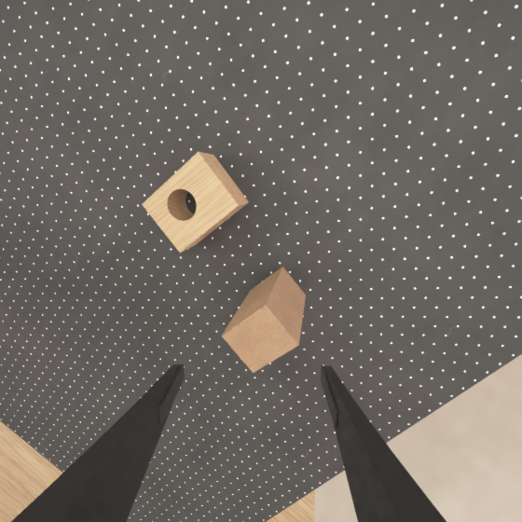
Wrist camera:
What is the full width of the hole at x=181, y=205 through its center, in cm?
2.4 cm
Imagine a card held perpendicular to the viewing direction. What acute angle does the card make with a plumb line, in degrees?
71°
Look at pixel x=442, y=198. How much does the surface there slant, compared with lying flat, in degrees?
0°
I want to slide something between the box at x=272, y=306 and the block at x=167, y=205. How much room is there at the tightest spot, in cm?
6.1 cm
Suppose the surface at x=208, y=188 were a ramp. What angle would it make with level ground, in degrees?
0°
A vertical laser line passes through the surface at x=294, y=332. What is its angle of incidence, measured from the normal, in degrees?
89°
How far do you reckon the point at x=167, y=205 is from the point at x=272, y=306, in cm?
11.4 cm
